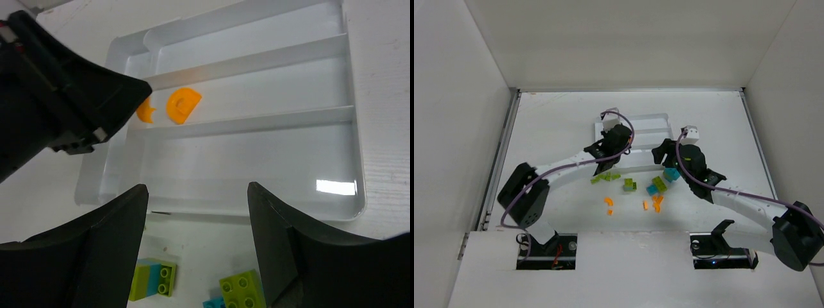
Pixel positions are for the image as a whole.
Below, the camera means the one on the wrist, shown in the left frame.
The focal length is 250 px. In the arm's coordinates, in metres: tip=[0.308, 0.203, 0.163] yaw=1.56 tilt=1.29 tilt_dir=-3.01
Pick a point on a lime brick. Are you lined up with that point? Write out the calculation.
Lime brick: pixel (243, 290)
Going straight down, the gripper lands at: (260, 217)
Gap right in the picture ~ -0.011 m
Gap up in the picture ~ -0.065 m
Picture right, in the arm's axes = (cos(yaw), sin(yaw)) = (cos(1.56), sin(1.56)) = (0.011, 1.000)
Picture up, in the arm's axes = (-sin(yaw), cos(yaw)) = (-1.000, 0.011)
Move = gap right * picture right + gap up * picture up = -0.011 * (0.011, 1.000) + (-0.065) * (-1.000, 0.011) = (0.065, -0.012) m
New position = tip + move = (0.308, 0.203) + (0.065, -0.012) = (0.373, 0.191) m
Length of the move = sqrt(0.065**2 + (-0.012)**2) = 0.066 m
Lined up (within 0.02 m)? 0.066 >= 0.02, so no
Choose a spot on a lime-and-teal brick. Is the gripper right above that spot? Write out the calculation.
Lime-and-teal brick: pixel (154, 279)
Going straight down, the gripper lands at: (260, 217)
Gap right in the picture ~ -0.113 m
Gap up in the picture ~ -0.059 m
Picture right, in the arm's axes = (cos(yaw), sin(yaw)) = (cos(1.56), sin(1.56)) = (0.011, 1.000)
Picture up, in the arm's axes = (-sin(yaw), cos(yaw)) = (-1.000, 0.011)
Move = gap right * picture right + gap up * picture up = -0.113 * (0.011, 1.000) + (-0.059) * (-1.000, 0.011) = (0.058, -0.114) m
New position = tip + move = (0.308, 0.203) + (0.058, -0.114) = (0.366, 0.089) m
Length of the move = sqrt(0.058**2 + (-0.114)**2) = 0.128 m
Lined up (within 0.02 m)? 0.128 >= 0.02, so no
